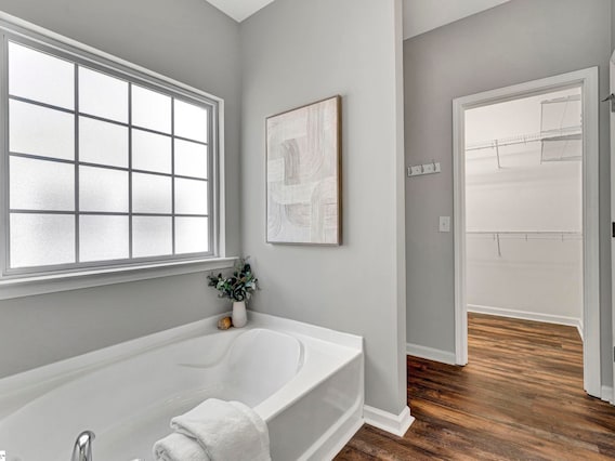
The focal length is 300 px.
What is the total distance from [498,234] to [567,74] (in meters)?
2.22

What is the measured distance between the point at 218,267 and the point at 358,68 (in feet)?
5.40

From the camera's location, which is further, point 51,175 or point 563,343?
point 563,343

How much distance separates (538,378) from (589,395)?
0.94 feet

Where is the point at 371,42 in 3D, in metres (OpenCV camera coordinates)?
(0.37, -1.07, 1.69)

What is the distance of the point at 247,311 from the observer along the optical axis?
235 centimetres

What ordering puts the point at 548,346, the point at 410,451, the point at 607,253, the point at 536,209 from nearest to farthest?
the point at 410,451 → the point at 607,253 → the point at 548,346 → the point at 536,209

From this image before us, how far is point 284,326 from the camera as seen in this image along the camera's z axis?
2113mm

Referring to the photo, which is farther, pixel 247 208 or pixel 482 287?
pixel 482 287

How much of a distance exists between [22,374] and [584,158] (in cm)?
331

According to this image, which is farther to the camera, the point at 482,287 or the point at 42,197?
the point at 482,287

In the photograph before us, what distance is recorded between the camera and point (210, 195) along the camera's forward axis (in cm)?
230

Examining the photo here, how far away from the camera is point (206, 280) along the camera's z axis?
7.13 feet

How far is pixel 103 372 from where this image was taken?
5.08 ft

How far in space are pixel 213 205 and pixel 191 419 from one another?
1.57 m

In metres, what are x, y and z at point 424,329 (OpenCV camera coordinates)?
(1.02, 0.85, 2.52)

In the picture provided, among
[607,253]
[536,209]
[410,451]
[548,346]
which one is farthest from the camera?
[536,209]

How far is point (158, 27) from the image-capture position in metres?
1.92

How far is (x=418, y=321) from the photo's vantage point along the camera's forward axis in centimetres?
256

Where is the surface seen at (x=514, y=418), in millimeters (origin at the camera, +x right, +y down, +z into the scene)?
(1201, 1085, 1668)

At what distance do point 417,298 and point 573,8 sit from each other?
2.31 m

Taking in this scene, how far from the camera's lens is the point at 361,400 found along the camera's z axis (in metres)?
1.71

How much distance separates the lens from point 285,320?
211 centimetres
